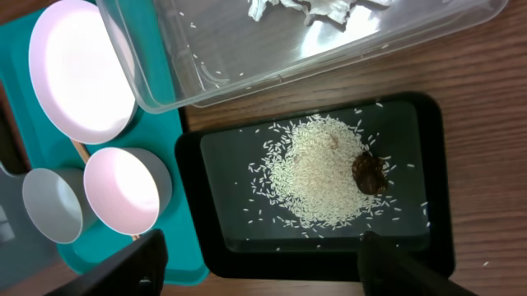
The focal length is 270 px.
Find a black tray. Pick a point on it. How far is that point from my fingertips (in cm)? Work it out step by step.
Where the fingertips would meet: at (260, 245), depth ≈ 9.5 cm
Black tray: at (216, 152), depth ≈ 33.8 cm
Forward = object depth - fingertip depth = 33.8 - 9.5 = 24.3 cm
Right of the fingertips ≈ -5.5 cm
Down from the fingertips ≈ -2.8 cm
Straight-line distance = sqrt(forward^2 + right^2 + down^2) = sqrt(24.3^2 + (-5.5)^2 + (-2.8)^2) = 25.1 cm
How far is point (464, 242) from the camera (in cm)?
27.4
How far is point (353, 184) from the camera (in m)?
0.293
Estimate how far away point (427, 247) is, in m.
0.283
